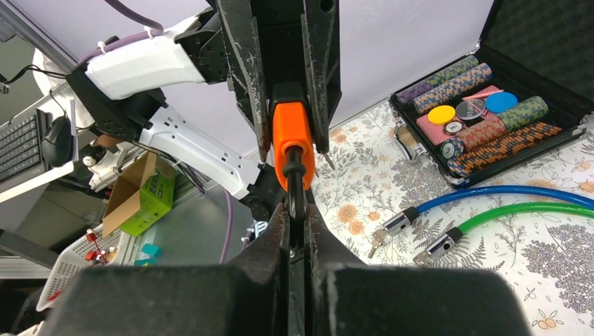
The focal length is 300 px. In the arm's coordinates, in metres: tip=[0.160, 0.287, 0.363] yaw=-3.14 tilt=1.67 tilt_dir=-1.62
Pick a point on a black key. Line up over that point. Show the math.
Black key: pixel (296, 185)
Spot straight below the gripper: below the image
Error right in the image ~ 0.011 m
Error up in the image ~ -0.008 m (measured parallel to the ground, though from here the point appears above the landing spot)
Image right, in the arm's axes = (cos(yaw), sin(yaw)) = (cos(-3.14), sin(-3.14)) = (-1.000, -0.002)
Image up, in the arm's axes = (-sin(yaw), cos(yaw)) = (0.002, -1.000)
Move = error right * image right + error up * image up = 0.011 * (-1.000, -0.002) + (-0.008) * (0.002, -1.000) = (-0.011, 0.008) m
Goal = tip + move = (0.160, 0.287) + (-0.011, 0.008) = (0.149, 0.295) m
Distance to move = sqrt((-0.011)**2 + 0.008**2) = 0.014 m
Already lined up (within 0.02 m)? 0.014 < 0.02, so yes
